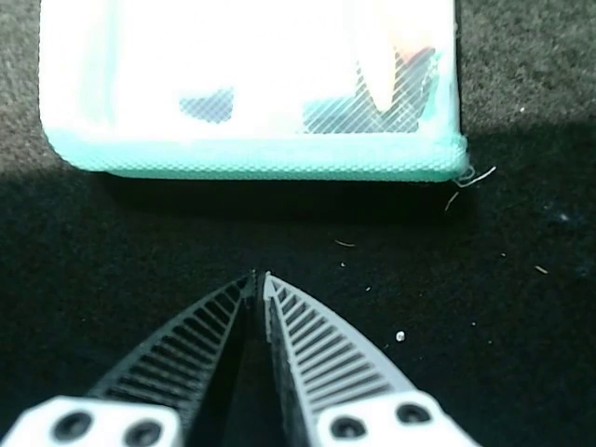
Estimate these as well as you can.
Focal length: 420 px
As far as I can tell, the point at (193, 21) is 14.8 centimeters from the camera.
From where the picture was taken, the point at (520, 155) is about 13.5 centimeters away.
The point at (520, 155) lies at a distance from the point at (419, 243) of about 4.2 centimeters.
The point at (531, 387) lies at roughly 12.9 centimeters from the camera.
